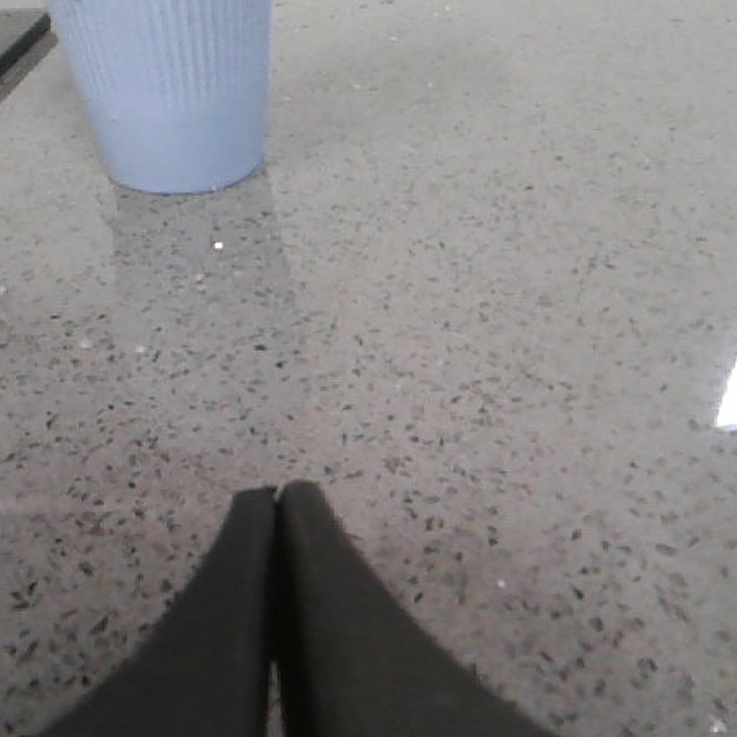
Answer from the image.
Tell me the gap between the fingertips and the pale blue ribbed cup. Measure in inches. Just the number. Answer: 6.5
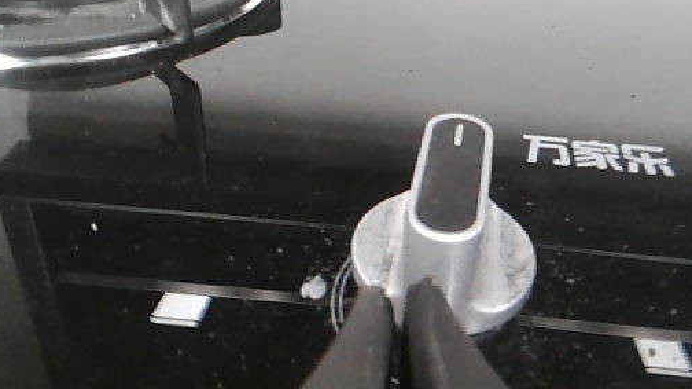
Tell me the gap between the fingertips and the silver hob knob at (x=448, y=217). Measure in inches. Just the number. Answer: 1.0
